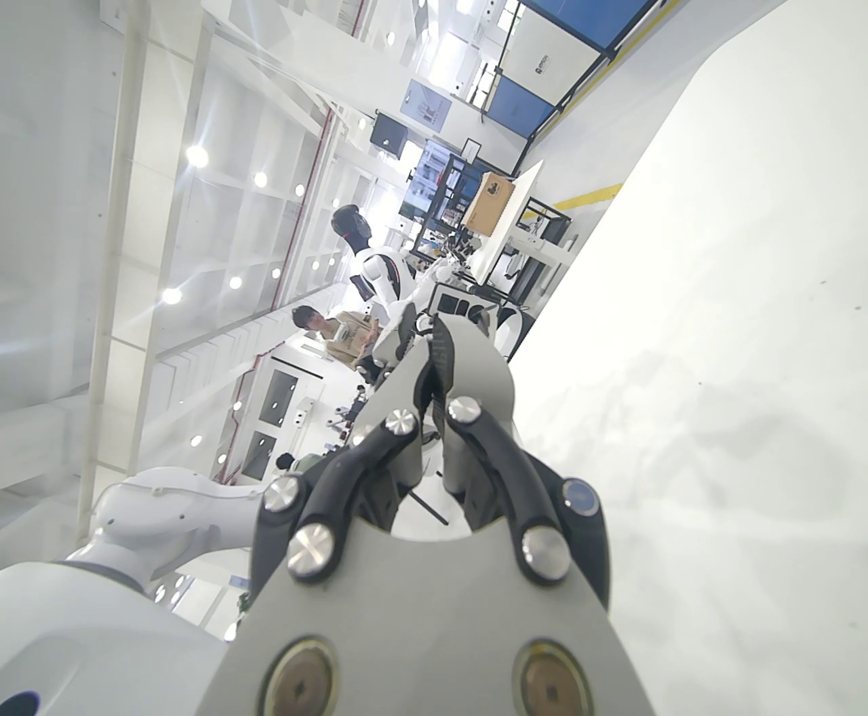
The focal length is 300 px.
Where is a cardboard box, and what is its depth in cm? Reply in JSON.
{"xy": [486, 207], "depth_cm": 176.0}
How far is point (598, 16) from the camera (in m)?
2.601
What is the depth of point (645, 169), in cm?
43.3
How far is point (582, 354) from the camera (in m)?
0.394
